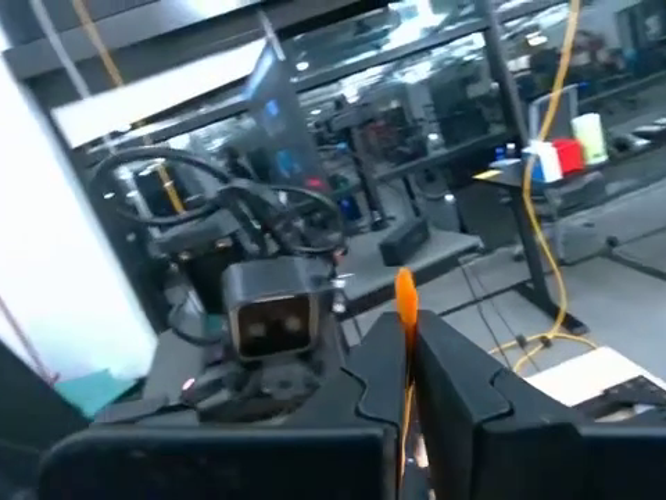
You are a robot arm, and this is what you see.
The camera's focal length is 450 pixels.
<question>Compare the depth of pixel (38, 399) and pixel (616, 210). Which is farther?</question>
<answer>Pixel (616, 210)</answer>
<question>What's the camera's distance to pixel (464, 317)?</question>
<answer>About 2.78m</answer>
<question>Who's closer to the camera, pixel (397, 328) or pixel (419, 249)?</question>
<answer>Pixel (397, 328)</answer>
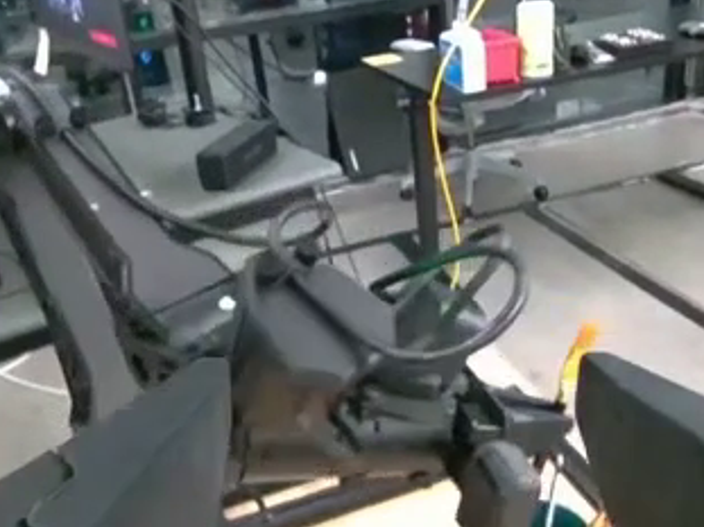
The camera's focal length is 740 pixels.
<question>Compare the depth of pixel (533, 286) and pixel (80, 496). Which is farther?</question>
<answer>Pixel (533, 286)</answer>
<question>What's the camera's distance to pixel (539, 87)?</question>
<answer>About 2.26m</answer>
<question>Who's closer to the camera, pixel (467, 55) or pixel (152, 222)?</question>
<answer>Pixel (152, 222)</answer>
